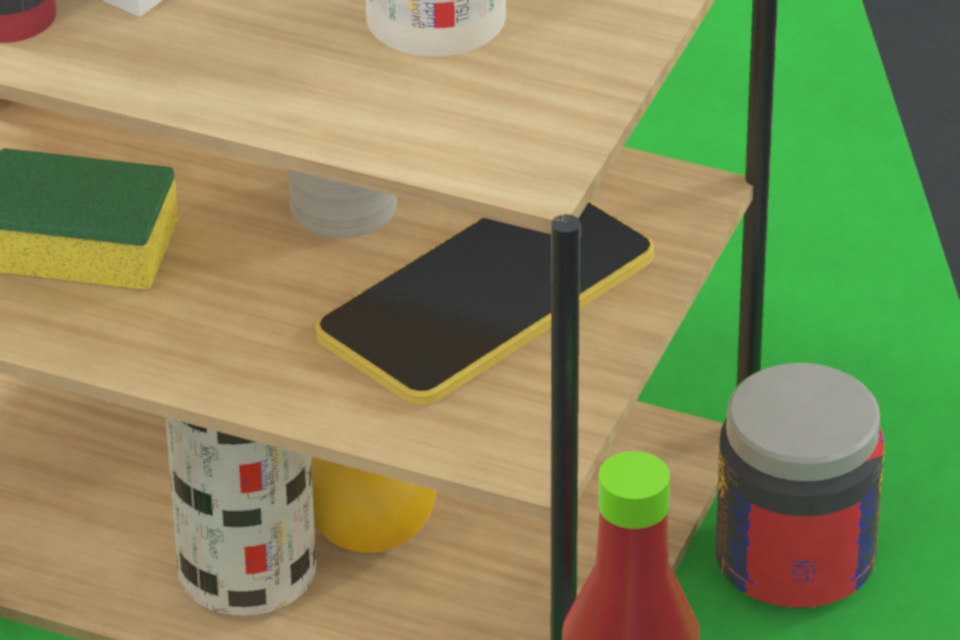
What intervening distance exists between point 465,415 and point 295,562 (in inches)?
6.42

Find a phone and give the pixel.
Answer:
(471,302)

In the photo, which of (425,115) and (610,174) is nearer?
(425,115)

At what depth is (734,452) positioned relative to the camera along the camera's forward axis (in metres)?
1.927

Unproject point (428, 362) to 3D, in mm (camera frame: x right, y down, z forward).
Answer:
(-24, 19, 1834)

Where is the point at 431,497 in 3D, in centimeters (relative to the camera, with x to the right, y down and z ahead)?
(-2.4, 8.7, 196.8)

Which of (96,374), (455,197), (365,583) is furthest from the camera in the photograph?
(365,583)

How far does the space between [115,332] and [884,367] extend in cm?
45.0

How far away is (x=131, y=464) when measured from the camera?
2038mm

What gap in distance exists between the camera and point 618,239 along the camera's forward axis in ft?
6.240

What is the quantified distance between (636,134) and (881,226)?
0.157 meters

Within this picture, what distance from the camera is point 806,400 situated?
76.04 inches

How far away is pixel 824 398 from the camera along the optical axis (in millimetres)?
1933

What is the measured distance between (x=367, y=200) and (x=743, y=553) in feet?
0.828

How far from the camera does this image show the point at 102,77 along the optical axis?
1745mm

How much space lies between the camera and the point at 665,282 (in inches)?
74.40

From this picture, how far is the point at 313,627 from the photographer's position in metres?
1.946

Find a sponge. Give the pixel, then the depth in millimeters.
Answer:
(84,218), 1878 millimeters

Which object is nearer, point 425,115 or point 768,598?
point 425,115
